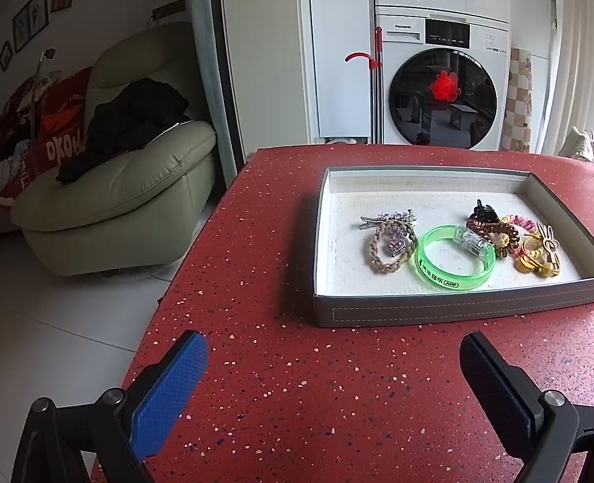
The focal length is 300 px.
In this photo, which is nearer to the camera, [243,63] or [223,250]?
[223,250]

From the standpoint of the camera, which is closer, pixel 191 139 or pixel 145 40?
pixel 191 139

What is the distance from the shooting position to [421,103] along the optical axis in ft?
3.639

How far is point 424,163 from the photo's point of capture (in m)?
0.439

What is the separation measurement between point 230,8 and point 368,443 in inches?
44.30

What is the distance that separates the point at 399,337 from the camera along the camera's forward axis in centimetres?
20.6

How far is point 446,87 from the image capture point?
3.405ft

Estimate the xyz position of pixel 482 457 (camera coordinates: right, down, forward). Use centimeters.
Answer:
(10.8, 13.2, 12.1)

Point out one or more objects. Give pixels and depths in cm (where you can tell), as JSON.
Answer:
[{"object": "grey tray", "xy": [466, 308], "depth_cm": 19.2}, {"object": "red table", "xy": [329, 425], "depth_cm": 16.3}, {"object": "braided brown bracelet", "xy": [390, 244]}, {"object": "green bangle", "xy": [455, 257]}, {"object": "brown spiral hair tie", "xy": [500, 234]}, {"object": "pale green armchair", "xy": [124, 195], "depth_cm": 83.8}]

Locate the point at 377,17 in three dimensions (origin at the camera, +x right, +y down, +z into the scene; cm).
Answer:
(29.0, -89.3, 92.2)

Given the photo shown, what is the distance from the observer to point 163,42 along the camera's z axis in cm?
113.6

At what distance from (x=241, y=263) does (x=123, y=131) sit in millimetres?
999

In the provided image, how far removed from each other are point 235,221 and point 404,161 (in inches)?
11.09

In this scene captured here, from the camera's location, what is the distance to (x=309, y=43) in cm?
103.6

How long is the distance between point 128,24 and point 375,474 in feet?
7.860

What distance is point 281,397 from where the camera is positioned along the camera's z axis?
18.4cm

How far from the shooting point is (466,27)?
84.9 cm

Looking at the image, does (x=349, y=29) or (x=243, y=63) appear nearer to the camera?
(x=243, y=63)
